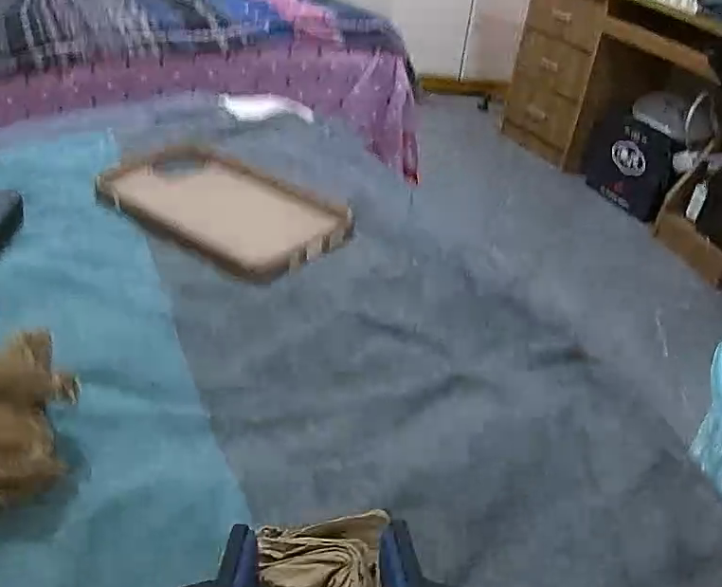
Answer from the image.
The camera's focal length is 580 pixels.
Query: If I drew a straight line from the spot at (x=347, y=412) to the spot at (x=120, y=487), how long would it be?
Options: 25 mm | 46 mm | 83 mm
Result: 83 mm
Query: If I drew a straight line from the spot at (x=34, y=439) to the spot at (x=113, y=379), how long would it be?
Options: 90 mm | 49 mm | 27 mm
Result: 49 mm
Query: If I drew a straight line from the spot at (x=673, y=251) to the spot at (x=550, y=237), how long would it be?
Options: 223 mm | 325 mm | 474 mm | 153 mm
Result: 474 mm
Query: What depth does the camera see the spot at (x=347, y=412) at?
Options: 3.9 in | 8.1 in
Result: 8.1 in
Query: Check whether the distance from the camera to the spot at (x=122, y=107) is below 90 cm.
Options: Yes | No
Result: Yes
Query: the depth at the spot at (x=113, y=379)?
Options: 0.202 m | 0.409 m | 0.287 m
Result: 0.202 m
